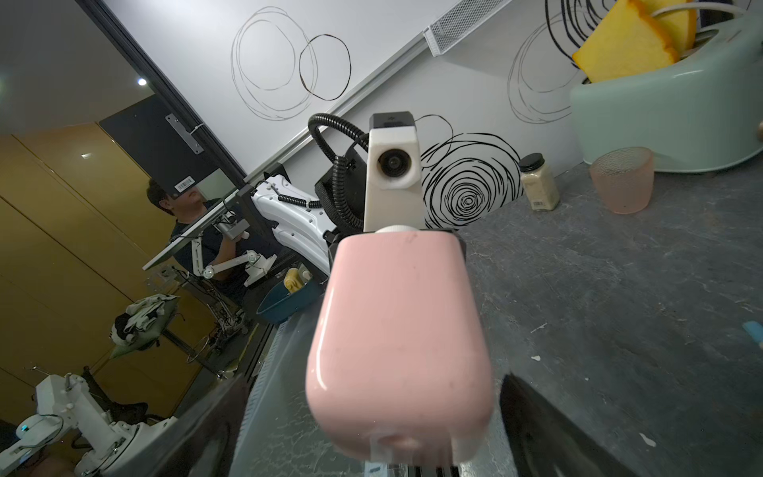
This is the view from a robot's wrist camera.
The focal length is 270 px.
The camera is 366 millimetres above the table.
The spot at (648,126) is 94 millimetres above the table.
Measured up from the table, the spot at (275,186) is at 348 millimetres.
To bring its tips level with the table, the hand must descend 291 millimetres.
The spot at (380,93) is 353 millimetres above the table.
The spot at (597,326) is 0 millimetres above the table.
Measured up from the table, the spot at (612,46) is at 204 millimetres.
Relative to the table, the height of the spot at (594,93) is 153 millimetres.
